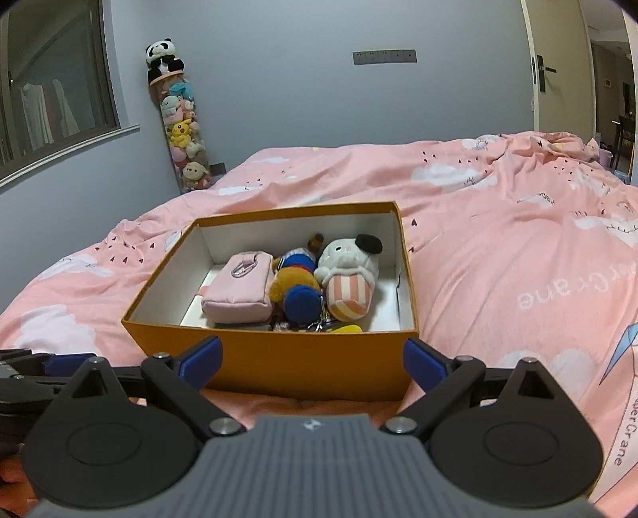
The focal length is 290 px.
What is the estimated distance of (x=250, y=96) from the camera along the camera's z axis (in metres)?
1.567

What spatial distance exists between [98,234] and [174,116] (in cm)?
85.2

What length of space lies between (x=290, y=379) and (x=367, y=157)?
54.0cm

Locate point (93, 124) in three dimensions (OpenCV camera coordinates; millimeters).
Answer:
(-1259, -839, 1178)

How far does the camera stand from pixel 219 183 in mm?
850

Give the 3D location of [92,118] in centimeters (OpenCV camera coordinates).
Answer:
(-126.8, -87.3, 115.7)

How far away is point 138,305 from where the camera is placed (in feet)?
0.911

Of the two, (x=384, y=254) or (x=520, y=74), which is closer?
(x=384, y=254)

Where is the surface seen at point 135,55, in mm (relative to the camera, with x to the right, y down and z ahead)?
(-1141, -1365, 1238)

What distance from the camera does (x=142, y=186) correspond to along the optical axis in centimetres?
146.5

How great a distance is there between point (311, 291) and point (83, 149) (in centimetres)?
148.6

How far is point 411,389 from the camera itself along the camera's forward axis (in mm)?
230

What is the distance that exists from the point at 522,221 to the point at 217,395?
1.380ft

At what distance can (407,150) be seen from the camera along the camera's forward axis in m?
0.667

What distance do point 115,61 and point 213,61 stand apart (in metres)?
0.641

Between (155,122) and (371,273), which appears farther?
(155,122)

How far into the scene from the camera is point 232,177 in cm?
87.8

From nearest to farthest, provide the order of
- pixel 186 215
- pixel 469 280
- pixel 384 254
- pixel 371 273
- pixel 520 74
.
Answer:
pixel 469 280
pixel 371 273
pixel 384 254
pixel 186 215
pixel 520 74

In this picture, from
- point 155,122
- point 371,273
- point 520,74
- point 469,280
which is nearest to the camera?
point 469,280

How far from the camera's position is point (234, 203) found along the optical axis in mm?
604

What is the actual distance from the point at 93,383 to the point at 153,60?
2.087 metres

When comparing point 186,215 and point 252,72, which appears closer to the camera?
point 186,215

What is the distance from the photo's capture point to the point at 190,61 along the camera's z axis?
1443 millimetres
